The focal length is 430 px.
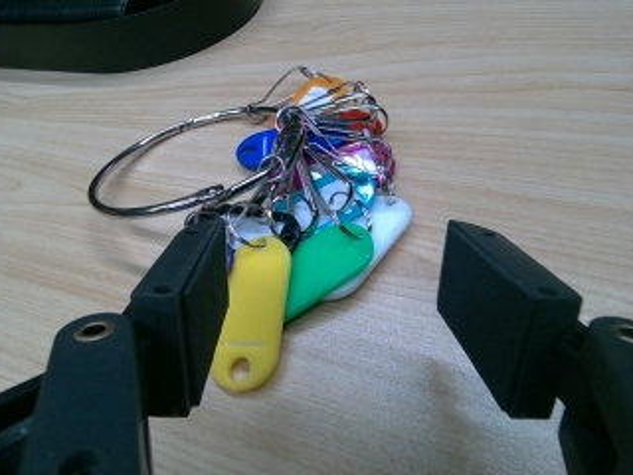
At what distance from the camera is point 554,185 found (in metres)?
0.153

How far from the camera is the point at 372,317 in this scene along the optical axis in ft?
0.426

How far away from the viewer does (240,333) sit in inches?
4.76

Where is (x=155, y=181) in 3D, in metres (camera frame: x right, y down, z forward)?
(-0.069, -0.024, 0.182)

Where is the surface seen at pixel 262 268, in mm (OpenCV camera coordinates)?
(-17, 9, 130)

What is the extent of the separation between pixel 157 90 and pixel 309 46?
87 mm

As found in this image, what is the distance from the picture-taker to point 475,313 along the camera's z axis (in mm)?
86

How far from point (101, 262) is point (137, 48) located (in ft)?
0.476

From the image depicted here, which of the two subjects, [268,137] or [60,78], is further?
[60,78]

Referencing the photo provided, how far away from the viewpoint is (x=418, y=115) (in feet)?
0.615

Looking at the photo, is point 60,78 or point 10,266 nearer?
point 10,266

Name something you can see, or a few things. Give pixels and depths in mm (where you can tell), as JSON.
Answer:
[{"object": "yellow tag", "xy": [252, 305], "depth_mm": 124}, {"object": "large metal ring", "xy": [169, 173]}]

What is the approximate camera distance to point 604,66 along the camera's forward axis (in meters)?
0.194

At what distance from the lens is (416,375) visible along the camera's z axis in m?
0.118

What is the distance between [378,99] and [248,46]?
0.097 metres

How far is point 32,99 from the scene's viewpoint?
24.3 cm

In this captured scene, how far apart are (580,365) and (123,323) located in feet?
0.234

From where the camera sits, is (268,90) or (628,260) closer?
(628,260)
